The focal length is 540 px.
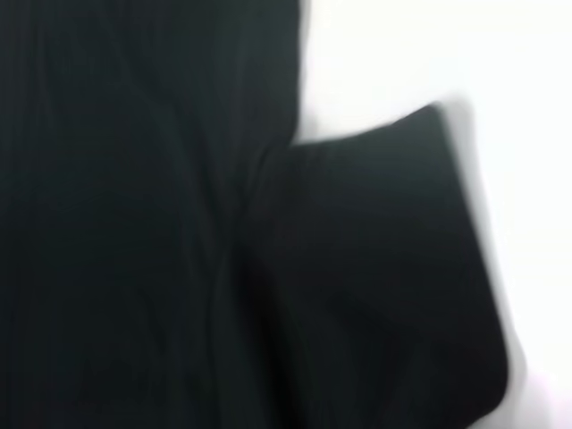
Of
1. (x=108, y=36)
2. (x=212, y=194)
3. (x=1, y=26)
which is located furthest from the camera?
(x=1, y=26)

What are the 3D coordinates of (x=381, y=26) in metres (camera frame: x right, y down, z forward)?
(0.043, -0.091, 0.263)

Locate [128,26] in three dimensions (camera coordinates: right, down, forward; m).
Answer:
(-0.111, -0.128, 0.370)

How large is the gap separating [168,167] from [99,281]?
8.0cm

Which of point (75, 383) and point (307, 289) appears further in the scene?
point (75, 383)

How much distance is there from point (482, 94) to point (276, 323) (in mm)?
138

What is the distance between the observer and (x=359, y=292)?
24.1cm

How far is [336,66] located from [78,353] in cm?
21.8

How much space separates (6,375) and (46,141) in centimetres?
15.9

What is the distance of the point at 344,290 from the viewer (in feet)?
0.80

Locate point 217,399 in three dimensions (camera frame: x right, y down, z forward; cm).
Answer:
(-3.6, 8.9, 26.3)

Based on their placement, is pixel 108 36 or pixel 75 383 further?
pixel 108 36

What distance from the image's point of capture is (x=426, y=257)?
0.751 ft

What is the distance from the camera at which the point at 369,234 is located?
0.24 meters

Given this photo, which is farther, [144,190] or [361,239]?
[144,190]

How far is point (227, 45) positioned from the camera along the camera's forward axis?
315mm

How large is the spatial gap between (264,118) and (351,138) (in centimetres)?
5.4

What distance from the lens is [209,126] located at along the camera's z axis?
1.009 feet

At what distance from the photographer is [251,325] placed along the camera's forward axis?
0.26 metres

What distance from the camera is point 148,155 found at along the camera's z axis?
327 mm

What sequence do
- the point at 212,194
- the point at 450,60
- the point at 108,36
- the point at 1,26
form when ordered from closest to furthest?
the point at 450,60 < the point at 212,194 < the point at 108,36 < the point at 1,26

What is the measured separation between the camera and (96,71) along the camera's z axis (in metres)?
0.38

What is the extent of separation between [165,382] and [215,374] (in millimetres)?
33
